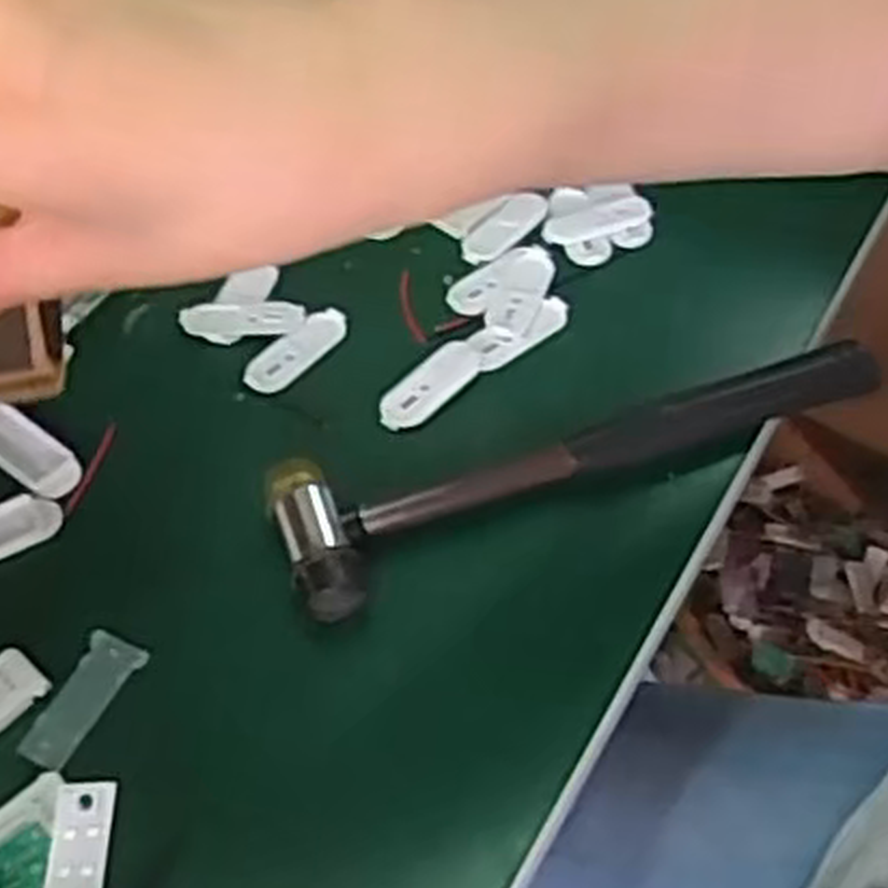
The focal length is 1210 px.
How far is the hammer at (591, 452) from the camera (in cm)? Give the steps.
Opposite edges: (295, 587), (861, 344)
Real size across the view ~ 22.8 cm
Size in the image = sqrt((861 - 295)**2 + (587 - 344)**2) = 616 px
Depth = focal length * real size / size in the image = 1210 * 22.8 / 616 = 44.8 cm
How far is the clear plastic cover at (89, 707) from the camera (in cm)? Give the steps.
Opposite edges: (126, 640), (40, 769)
Real size across the view ~ 5.2 cm
Size in the image = sqrt((126 - 40)**2 + (769 - 640)**2) = 155 px
Depth = focal length * real size / size in the image = 1210 * 5.2 / 155 = 40.6 cm
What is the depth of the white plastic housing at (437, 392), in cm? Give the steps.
Opposite edges: (383, 426), (476, 348)
Real size across the view ~ 4.9 cm
Size in the image = sqrt((476 - 383)**2 + (426 - 348)**2) = 121 px
Depth = focal length * real size / size in the image = 1210 * 4.9 / 121 = 49.0 cm
